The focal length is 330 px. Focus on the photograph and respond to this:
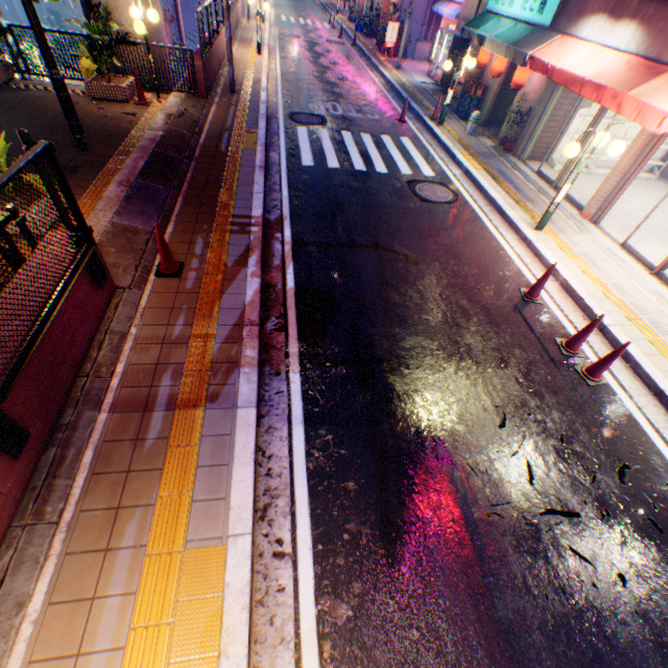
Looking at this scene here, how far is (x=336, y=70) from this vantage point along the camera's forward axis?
1833 cm

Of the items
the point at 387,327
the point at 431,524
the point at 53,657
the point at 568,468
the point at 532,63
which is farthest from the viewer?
the point at 532,63

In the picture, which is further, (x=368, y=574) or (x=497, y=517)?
(x=497, y=517)

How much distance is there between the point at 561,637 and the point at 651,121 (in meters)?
8.59

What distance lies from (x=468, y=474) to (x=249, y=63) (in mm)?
19667

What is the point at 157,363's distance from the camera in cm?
436

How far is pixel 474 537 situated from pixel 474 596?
0.54 m

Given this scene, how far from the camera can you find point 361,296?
20.0ft

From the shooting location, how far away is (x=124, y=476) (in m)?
3.43

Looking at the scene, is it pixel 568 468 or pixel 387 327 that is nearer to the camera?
pixel 568 468

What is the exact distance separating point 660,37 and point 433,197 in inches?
204

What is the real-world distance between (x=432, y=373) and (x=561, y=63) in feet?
30.3

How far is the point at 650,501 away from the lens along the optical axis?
421 centimetres

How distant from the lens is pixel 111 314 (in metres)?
4.74

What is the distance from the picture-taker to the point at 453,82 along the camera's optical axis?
54.2 ft

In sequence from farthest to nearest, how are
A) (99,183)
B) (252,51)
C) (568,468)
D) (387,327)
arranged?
(252,51) > (99,183) > (387,327) > (568,468)

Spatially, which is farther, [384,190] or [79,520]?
[384,190]

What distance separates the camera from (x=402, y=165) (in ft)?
34.5

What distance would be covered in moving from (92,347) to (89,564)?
253 cm

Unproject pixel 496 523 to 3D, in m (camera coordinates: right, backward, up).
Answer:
(1.85, -3.80, -2.16)

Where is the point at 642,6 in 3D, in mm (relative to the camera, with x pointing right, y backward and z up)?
(6677, -7230, 7084)

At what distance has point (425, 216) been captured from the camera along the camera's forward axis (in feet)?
27.8

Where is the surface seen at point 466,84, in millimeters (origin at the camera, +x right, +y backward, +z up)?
(5457, -13805, 10332)
